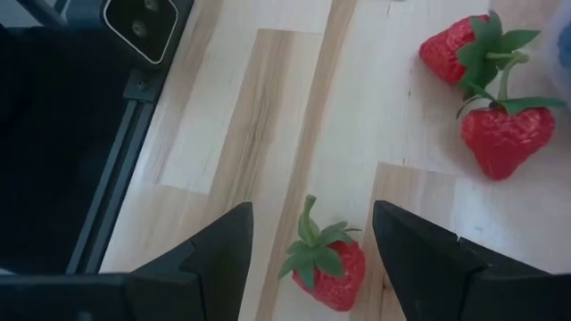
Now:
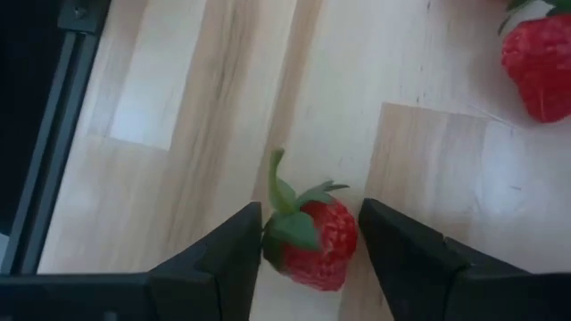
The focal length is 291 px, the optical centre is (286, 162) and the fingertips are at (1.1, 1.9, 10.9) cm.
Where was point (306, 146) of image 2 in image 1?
[320, 193]
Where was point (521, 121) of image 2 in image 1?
[478, 179]
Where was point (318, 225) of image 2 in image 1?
[335, 255]
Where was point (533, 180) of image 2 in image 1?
[491, 223]
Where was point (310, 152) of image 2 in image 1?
[324, 197]
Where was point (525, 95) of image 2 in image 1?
[479, 160]
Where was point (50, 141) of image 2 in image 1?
[110, 186]
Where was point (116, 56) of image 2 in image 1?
[169, 118]
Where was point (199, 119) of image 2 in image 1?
[234, 171]
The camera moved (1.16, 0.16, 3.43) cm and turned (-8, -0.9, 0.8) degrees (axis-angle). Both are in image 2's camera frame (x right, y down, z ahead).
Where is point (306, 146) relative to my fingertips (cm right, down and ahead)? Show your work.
Same point in image 1: (320, 193)
Lens distortion: small
Corrected for the turn = (320, 193) rotated by (8, 0.9, -0.8) degrees = (325, 152)
Disparity in x = 325 - 306 = 19 px
Pixels from centre = 325 - 286 = 39 px
Depth = (focal length * move right - pixels from centre * move ahead) / disparity = (291 * 1.16 - 39 * 3.43) / 19 = (337.56 - 133.77) / 19 = 203.79 / 19 = 10.7 cm
Right of the camera = (x - centre x) * depth / focal length = (306 - 286) * 10.7 / 291 = 0.7 cm
Down from the camera = (y - centre y) * depth / focal length = (146 - 162) * 10.7 / 291 = -0.6 cm
From the fingertips = (right, down, depth) - fingertips = (0.7, -0.6, 10.7) - (1.1, 1.9, 10.9) = (-0.4, -2.5, -0.2) cm
Between the fingers? no
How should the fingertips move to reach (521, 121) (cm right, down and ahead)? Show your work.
Same point in image 1: (478, 179)
Lens distortion: small
Corrected for the turn = (478, 179) rotated by (8, 0.9, -0.8) degrees = (485, 136)
Disparity in x = 485 - 521 = -36 px
Pixels from centre = 485 - 286 = 199 px
Depth = (focal length * move right - pixels from centre * move ahead) / disparity = (291 * 1.16 - 199 * 3.43) / (-36) = (337.56 - 682.57) / (-36) = -345.01 / (-36) = 9.6 cm
Right of the camera = (x - centre x) * depth / focal length = (521 - 286) * 9.6 / 291 = 7.8 cm
Down from the camera = (y - centre y) * depth / focal length = (121 - 162) * 9.6 / 291 = -1.4 cm
From the fingertips = (right, down, depth) - fingertips = (7.8, -1.4, 9.6) - (1.1, 1.9, 10.9) = (6.7, -3.3, -1.3) cm
Between the fingers? no
